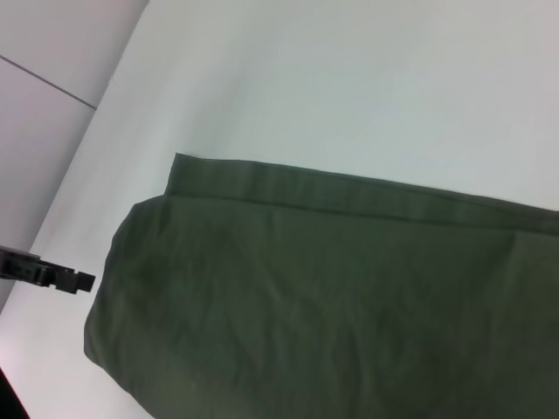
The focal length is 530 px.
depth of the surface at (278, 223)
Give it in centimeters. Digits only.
43
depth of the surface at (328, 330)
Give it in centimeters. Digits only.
35
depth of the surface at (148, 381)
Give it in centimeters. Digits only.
46
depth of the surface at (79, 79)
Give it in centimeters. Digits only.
83
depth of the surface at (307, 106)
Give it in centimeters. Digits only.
46
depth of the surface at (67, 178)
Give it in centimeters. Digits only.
81
